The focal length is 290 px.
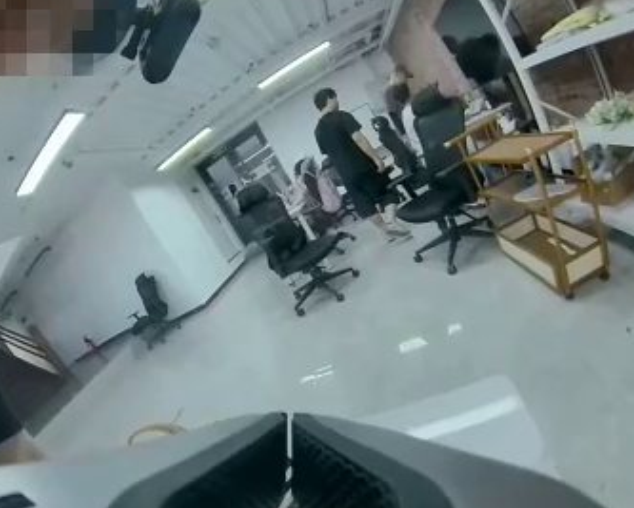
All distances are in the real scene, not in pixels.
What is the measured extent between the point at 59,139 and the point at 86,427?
122.55 inches

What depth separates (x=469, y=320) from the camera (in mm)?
1363

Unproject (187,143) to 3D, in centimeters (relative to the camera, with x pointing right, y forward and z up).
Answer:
(-201.3, 417.4, 177.8)

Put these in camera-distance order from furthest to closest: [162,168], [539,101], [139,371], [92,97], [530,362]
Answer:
[162,168] > [139,371] > [92,97] > [539,101] > [530,362]

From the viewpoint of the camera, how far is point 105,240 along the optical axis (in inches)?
156.47

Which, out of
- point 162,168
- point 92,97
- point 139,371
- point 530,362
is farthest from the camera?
point 162,168

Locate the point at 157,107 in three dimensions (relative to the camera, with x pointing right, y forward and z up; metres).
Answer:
(-2.083, 3.317, 1.995)

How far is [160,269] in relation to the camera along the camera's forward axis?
418.5 centimetres

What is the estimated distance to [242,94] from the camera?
412.4 cm

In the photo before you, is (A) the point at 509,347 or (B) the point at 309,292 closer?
(A) the point at 509,347

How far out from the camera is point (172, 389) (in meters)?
2.339

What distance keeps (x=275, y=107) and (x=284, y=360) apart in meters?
4.658

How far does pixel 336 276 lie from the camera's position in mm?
2585

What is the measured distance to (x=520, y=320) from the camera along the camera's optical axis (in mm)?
1172

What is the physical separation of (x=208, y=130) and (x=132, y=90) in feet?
5.106

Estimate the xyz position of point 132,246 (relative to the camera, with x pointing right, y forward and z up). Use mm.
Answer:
(-2917, 4053, 161)

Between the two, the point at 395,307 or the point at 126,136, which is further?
the point at 126,136

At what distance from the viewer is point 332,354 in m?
1.698

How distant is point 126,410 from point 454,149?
12.157 feet

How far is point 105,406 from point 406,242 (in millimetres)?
3942

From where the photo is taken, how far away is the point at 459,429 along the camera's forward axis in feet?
1.592

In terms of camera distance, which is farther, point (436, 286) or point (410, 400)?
point (436, 286)

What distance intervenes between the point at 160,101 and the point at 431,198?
137.36 inches
